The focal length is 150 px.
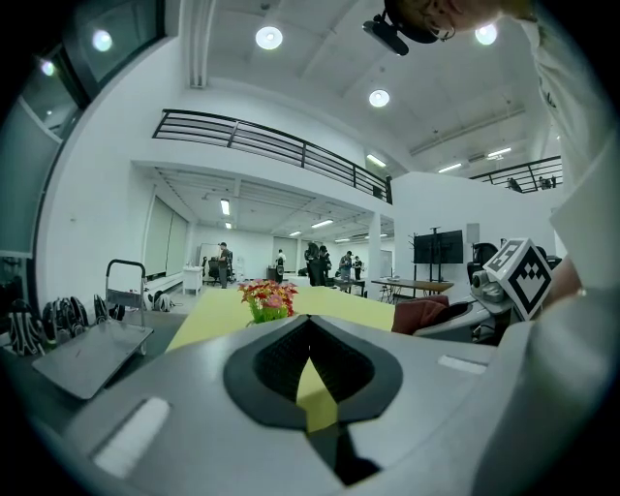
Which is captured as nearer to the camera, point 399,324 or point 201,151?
point 399,324

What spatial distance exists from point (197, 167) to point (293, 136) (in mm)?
2036

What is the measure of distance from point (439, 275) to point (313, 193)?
3.27 meters

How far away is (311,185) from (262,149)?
1210 millimetres

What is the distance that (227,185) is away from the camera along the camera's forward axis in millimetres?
2978

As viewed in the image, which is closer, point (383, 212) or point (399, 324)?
point (399, 324)

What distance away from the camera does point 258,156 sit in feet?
7.51

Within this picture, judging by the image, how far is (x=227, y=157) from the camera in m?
2.05

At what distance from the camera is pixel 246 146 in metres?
2.40

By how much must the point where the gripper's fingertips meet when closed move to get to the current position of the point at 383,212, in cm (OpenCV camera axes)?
(212.4, -99.7, 380.0)

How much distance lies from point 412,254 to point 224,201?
493.6cm

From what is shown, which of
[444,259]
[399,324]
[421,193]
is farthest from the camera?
[421,193]

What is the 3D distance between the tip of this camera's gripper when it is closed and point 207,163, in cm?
281.0

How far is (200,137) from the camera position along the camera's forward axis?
1934 millimetres

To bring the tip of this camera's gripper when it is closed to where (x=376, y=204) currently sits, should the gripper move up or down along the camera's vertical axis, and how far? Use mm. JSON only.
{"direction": "up", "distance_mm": 1168}

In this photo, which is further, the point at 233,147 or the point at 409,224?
the point at 409,224

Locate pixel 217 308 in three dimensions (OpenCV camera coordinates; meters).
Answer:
(-0.434, 0.301, 0.598)

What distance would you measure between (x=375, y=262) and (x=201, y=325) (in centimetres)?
388.5

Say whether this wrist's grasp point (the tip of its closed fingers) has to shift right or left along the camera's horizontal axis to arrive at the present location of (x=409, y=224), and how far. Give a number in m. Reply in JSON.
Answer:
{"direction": "right", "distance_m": 2.817}

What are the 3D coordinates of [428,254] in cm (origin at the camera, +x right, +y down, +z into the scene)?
(278.5, 21.1, 286.1)

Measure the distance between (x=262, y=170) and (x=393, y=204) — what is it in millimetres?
3923

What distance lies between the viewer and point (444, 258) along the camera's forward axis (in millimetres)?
2521

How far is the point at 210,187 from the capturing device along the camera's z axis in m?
3.02

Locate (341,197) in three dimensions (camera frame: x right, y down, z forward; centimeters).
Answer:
(73.0, -108.9, 317.4)

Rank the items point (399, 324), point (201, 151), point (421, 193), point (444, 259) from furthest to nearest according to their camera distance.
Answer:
point (421, 193) > point (444, 259) > point (201, 151) > point (399, 324)

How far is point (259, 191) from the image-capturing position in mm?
3284

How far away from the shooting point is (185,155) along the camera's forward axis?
1.72 metres
